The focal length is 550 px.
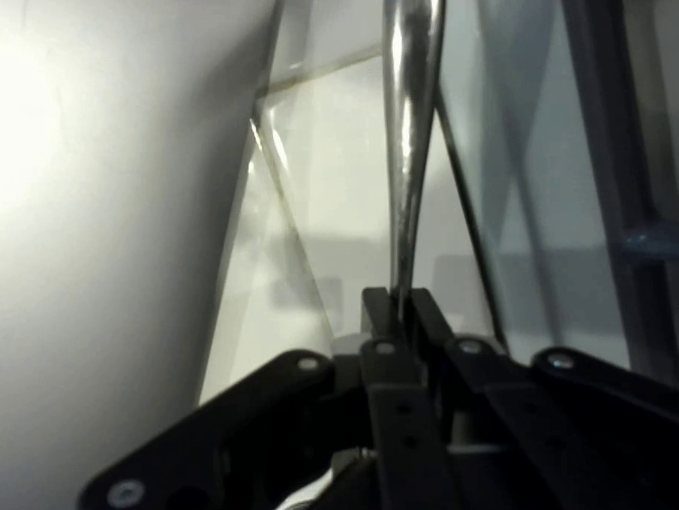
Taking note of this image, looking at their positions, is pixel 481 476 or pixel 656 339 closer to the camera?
pixel 481 476

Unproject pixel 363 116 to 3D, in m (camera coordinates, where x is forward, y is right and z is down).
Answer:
(0.187, 0.008, -0.046)

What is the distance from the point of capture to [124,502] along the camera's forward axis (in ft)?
0.266

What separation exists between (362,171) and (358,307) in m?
0.050

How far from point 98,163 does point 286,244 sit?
0.069 meters

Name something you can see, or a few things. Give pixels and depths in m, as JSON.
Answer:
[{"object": "shiny metal spoon", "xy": [413, 97], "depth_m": 0.148}]

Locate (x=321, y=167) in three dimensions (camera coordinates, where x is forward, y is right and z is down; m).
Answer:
(0.191, -0.006, -0.030)

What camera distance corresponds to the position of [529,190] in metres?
0.195

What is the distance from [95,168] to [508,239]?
0.140 meters

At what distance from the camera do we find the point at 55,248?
6.63 inches

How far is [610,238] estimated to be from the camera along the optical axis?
201 mm

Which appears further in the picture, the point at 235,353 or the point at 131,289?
the point at 235,353

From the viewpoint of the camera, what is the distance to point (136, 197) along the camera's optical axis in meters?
0.171

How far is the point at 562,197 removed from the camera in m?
0.196

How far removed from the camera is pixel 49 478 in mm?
194

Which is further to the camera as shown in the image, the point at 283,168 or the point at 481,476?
the point at 283,168

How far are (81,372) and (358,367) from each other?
11.0 cm

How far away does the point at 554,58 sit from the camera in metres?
0.184
